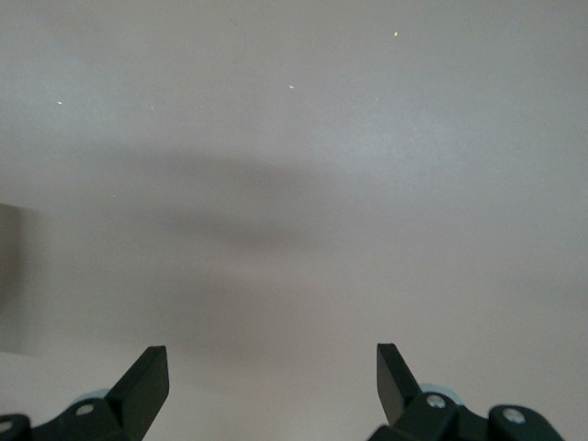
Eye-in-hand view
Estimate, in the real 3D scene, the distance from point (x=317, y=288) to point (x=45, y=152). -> 0.454 m
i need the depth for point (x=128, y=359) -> 0.581 m
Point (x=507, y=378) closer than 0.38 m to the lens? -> No
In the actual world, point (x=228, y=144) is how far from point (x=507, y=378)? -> 0.542 m
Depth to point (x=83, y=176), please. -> 0.528 m
